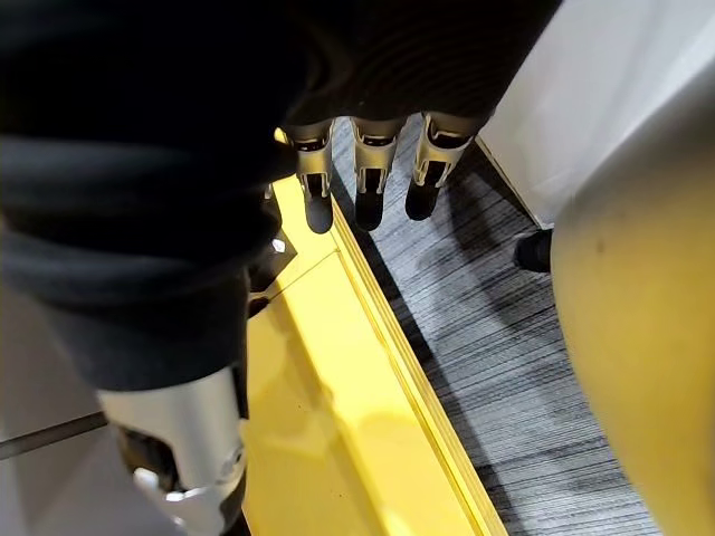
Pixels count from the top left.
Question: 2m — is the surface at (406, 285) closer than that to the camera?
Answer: yes

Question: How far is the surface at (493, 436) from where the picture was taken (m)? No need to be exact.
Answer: 0.57m

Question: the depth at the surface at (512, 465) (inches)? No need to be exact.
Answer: 22in

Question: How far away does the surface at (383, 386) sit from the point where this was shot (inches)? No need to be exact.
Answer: 17in

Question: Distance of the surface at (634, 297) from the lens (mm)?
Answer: 116mm

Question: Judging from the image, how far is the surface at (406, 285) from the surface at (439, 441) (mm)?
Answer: 283mm

